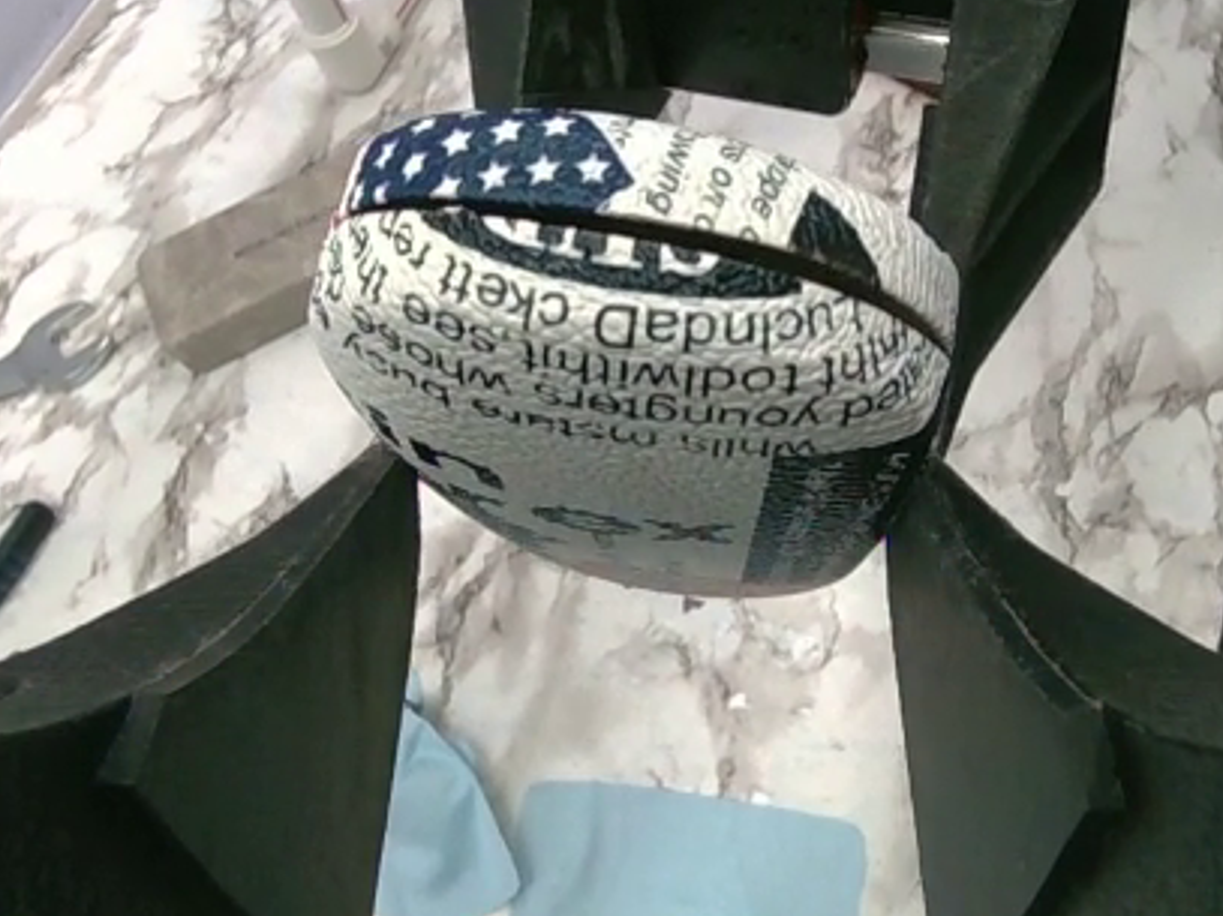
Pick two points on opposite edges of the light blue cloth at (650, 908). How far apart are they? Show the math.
True span ≈ 13.2 cm
Opposite edges: (515, 908), (857, 908)
Span in pixels = 857 - 515 = 342 px
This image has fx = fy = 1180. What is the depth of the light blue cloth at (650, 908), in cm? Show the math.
Distance = focal length * true span / span in pixels = 1180 * 13.2 / 342 = 45.5 cm
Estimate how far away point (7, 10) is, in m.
0.707
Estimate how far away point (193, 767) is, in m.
0.076
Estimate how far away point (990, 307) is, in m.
0.167
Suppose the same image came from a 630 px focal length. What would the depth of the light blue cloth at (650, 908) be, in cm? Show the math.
Distance = focal length * true span / span in pixels = 630 * 13.2 / 342 = 24.3 cm
